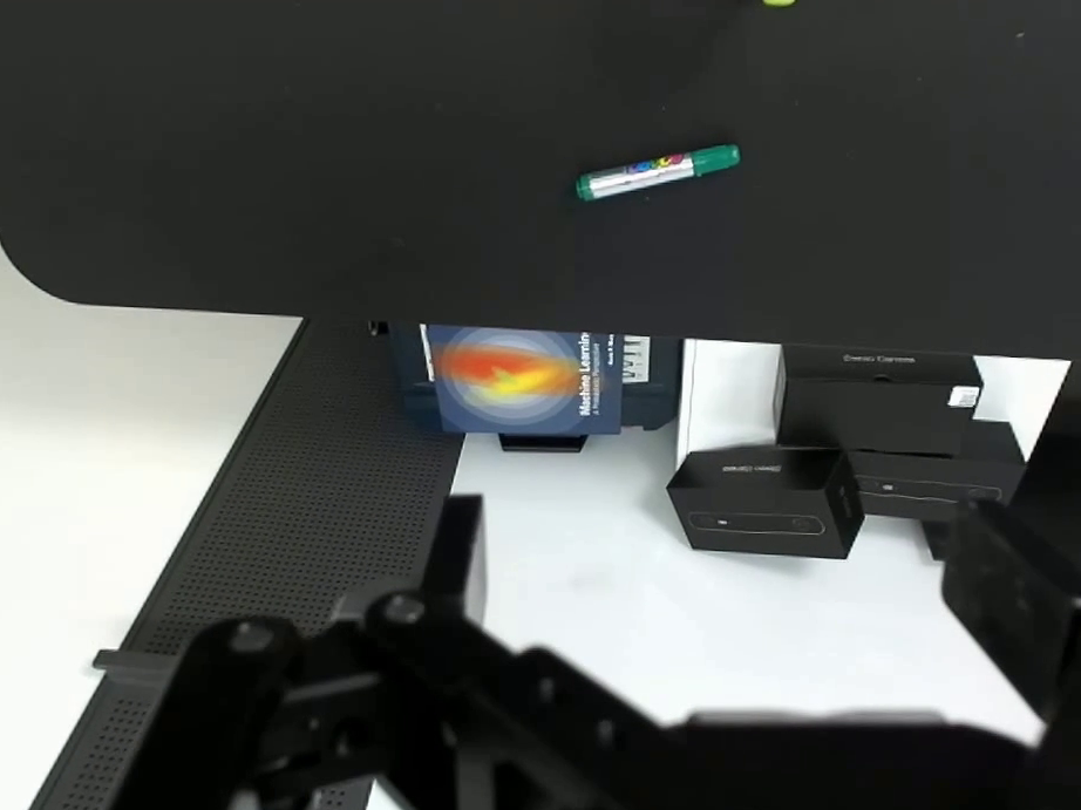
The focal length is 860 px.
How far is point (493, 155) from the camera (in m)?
0.645
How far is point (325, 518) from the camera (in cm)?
110.6
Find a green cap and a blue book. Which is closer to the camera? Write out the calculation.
Green cap: at (718, 157), depth ≈ 61.9 cm
Blue book: at (522, 381), depth ≈ 107.6 cm
Comparison: 61.9 < 107.6
Closer: green cap
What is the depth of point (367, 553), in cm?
106.7
